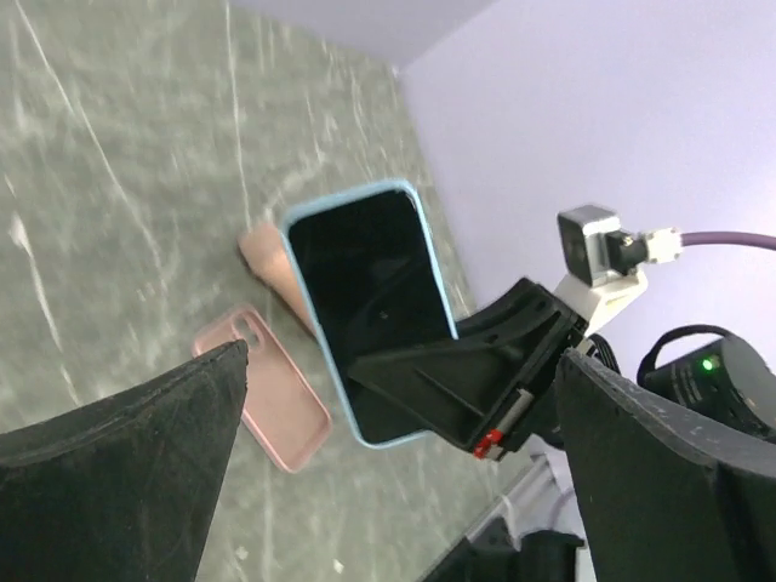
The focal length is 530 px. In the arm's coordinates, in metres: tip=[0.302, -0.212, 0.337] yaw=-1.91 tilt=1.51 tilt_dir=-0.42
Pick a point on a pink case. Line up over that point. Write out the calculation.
Pink case: pixel (285, 417)
Where the gripper would land: (10, 502)
Offset right in the picture: about 0.188 m
Offset up in the picture: about 0.109 m
Picture right, in the arm's axes = (cos(yaw), sin(yaw)) = (cos(-1.91), sin(-1.91)) = (-0.333, -0.943)
Picture up, in the arm's axes = (-sin(yaw), cos(yaw)) = (0.943, -0.333)
Move = offset right * picture right + offset up * picture up = 0.188 * (-0.333, -0.943) + 0.109 * (0.943, -0.333) = (0.040, -0.214) m
Goal = tip + move = (0.302, -0.212) + (0.040, -0.214) = (0.342, -0.426) m
Distance to move = sqrt(0.040^2 + (-0.214)^2) = 0.218 m
Lined up before the move (within 0.02 m)? 0.218 >= 0.02, so no
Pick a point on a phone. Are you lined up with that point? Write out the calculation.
Phone: pixel (357, 233)
Where the gripper would land: (10, 502)
Offset right in the picture: about 0.043 m
Offset up in the picture: about 0.113 m
Picture right, in the arm's axes = (cos(yaw), sin(yaw)) = (cos(-1.91), sin(-1.91)) = (-0.333, -0.943)
Picture up, in the arm's axes = (-sin(yaw), cos(yaw)) = (0.943, -0.333)
Move = offset right * picture right + offset up * picture up = 0.043 * (-0.333, -0.943) + 0.113 * (0.943, -0.333) = (0.092, -0.078) m
Goal = tip + move = (0.302, -0.212) + (0.092, -0.078) = (0.394, -0.290) m
Distance to move = sqrt(0.092^2 + (-0.078)^2) = 0.121 m
Lined up (within 0.02 m)? 0.121 >= 0.02, so no
